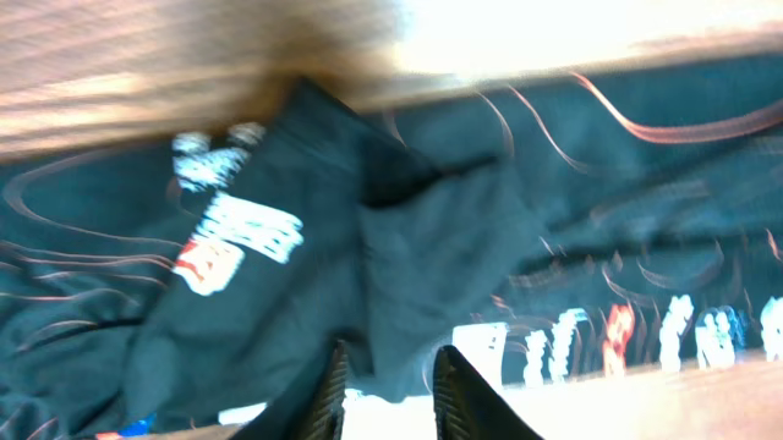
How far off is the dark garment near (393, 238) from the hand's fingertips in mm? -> 64
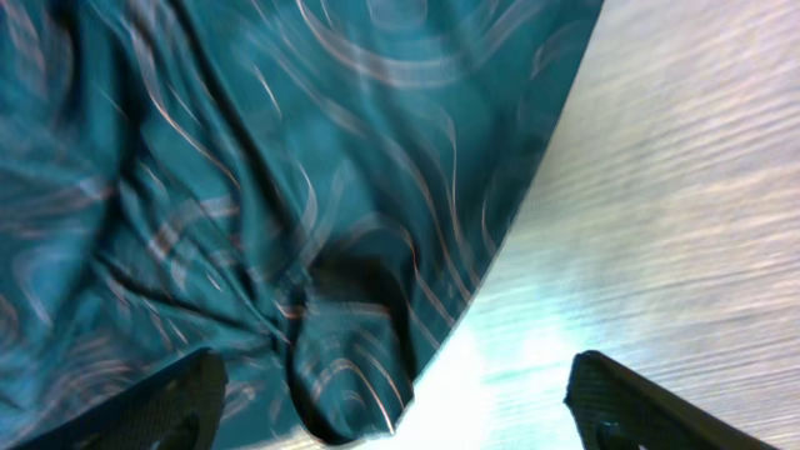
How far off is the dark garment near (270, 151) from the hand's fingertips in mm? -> 141
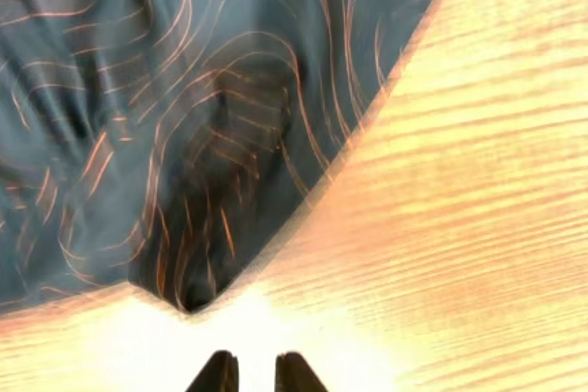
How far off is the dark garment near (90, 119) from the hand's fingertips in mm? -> 151
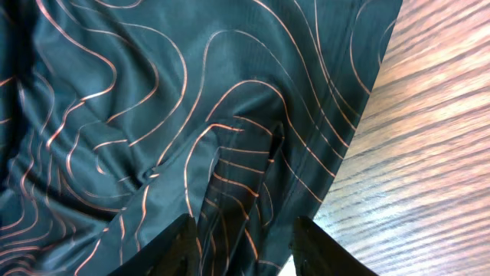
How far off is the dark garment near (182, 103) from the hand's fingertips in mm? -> 76
